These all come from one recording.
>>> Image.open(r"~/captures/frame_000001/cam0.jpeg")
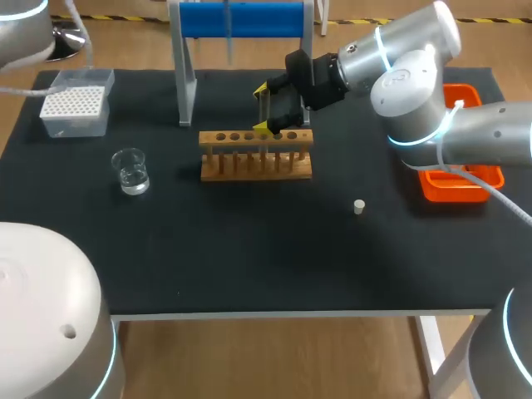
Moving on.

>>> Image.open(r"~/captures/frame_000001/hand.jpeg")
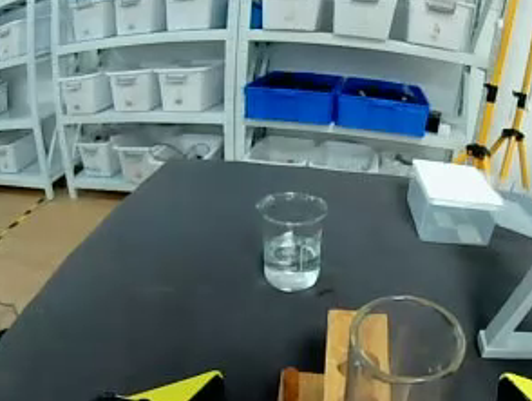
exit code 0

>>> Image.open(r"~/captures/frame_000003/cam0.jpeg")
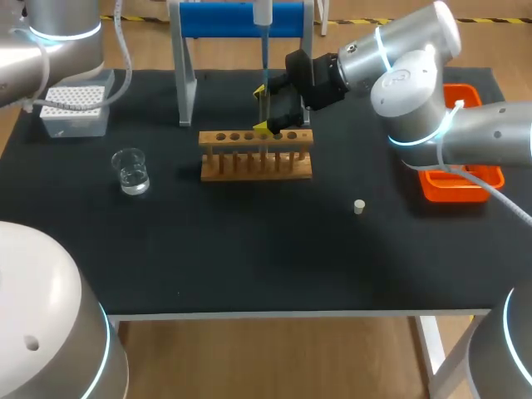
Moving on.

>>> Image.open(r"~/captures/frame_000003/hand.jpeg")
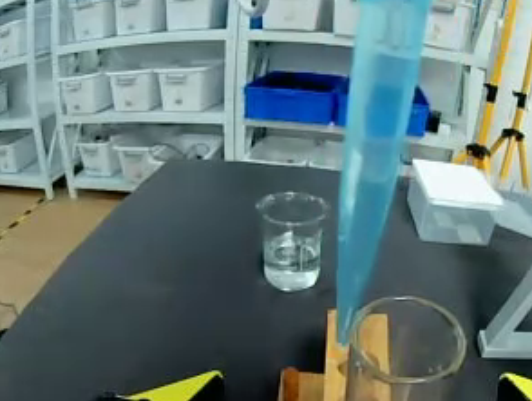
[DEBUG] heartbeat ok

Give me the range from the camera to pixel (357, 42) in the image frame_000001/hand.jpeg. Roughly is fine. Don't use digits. One hundred fifty-three centimetres.
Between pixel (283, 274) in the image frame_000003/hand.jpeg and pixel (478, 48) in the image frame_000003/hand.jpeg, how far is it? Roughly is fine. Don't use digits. One hundred ninety-eight centimetres.
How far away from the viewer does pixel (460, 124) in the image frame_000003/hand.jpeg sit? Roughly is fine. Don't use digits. One hundred ninety centimetres.
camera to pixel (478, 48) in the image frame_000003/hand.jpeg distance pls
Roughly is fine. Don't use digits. One hundred seventy-four centimetres.
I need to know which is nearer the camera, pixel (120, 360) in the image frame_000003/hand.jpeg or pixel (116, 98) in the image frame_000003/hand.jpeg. Pixel (120, 360) in the image frame_000003/hand.jpeg.
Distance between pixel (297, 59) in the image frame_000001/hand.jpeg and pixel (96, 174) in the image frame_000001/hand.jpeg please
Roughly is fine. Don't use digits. One hundred forty-three centimetres.
